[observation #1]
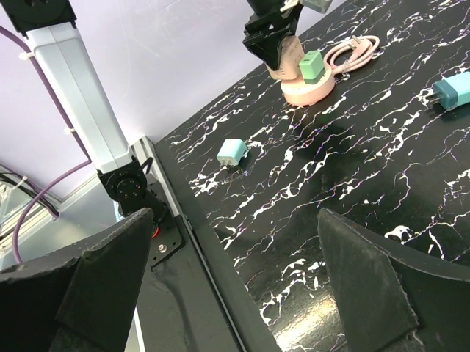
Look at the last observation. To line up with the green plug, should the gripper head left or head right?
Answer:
right
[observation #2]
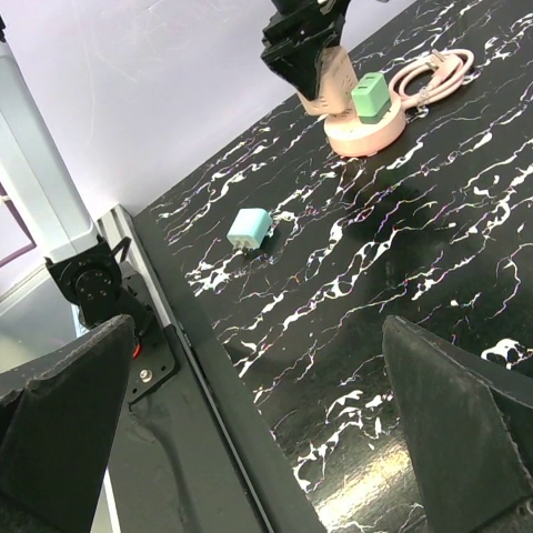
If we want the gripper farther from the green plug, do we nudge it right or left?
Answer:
left
